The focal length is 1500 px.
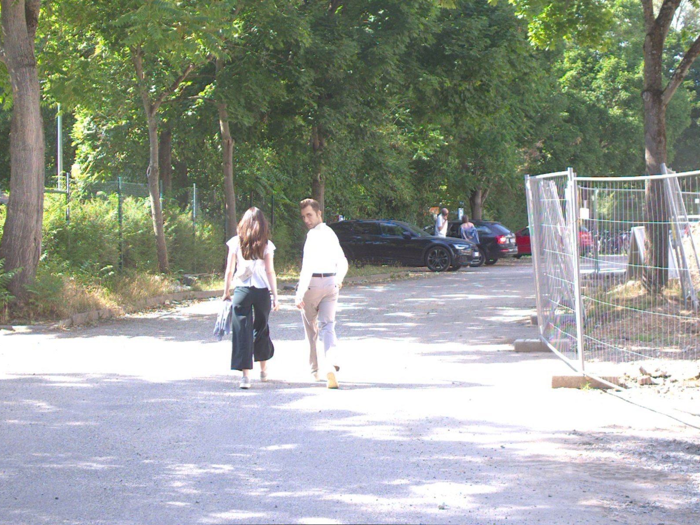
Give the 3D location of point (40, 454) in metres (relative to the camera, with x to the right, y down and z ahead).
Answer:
(-2.06, 1.27, 9.96)

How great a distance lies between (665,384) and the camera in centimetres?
1385

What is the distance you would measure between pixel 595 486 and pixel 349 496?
1500mm

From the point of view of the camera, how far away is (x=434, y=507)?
27.3 ft

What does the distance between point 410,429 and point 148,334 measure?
8.97 metres

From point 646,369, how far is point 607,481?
20.0ft

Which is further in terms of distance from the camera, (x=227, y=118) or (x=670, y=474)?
(x=227, y=118)

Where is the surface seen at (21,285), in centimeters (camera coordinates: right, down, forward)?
(-453, 32, 2062)

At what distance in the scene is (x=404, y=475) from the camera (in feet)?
30.9

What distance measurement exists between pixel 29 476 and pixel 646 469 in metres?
3.92

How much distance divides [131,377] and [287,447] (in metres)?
4.67

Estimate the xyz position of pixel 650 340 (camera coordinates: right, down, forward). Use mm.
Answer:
(3676, 947, 18413)

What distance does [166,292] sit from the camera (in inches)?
991

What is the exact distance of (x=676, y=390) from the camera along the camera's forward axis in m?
13.6

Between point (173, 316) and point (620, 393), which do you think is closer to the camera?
point (620, 393)

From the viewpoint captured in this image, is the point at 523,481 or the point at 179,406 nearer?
the point at 523,481

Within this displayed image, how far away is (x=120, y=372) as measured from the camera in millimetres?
15210

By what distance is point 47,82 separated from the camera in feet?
67.8

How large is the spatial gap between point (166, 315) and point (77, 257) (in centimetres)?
209

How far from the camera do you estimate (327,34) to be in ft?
102

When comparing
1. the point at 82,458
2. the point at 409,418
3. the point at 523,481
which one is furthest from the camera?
the point at 409,418

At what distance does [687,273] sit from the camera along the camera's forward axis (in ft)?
76.9

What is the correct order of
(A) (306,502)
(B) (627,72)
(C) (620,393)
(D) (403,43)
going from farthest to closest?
(B) (627,72) → (D) (403,43) → (C) (620,393) → (A) (306,502)
